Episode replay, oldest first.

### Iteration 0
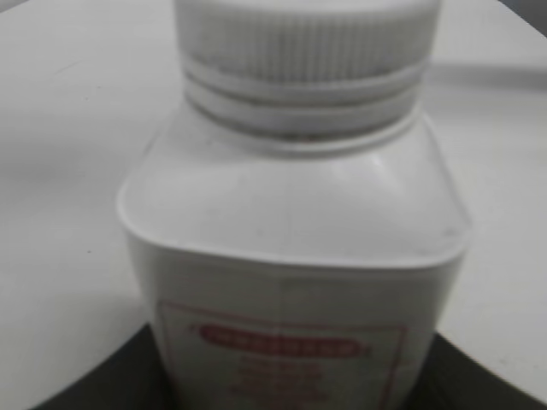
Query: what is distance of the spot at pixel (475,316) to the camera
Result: 17 cm
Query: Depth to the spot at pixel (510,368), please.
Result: 16 cm
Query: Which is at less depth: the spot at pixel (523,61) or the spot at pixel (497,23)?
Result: the spot at pixel (523,61)

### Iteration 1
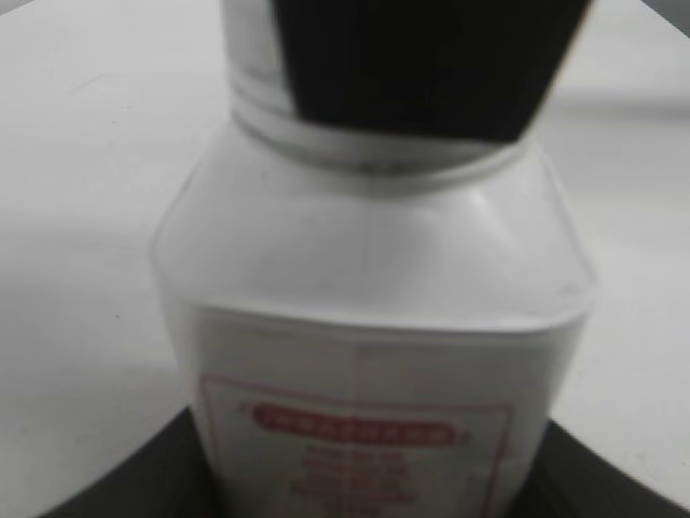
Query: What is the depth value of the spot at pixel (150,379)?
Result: 17 cm
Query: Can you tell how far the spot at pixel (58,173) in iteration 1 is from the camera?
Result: 25 cm
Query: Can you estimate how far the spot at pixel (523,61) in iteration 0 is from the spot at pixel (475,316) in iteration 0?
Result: 30 cm
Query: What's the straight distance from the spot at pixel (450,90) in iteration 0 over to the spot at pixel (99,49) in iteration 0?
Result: 28 cm
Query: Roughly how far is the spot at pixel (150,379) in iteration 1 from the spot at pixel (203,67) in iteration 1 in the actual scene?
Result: 23 cm
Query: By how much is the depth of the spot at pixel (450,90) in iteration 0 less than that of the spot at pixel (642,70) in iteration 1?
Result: 5 cm
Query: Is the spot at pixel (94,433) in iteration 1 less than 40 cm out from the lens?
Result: yes
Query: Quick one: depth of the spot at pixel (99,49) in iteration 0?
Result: 34 cm
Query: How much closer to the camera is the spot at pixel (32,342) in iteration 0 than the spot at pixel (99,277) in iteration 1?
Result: 5 cm
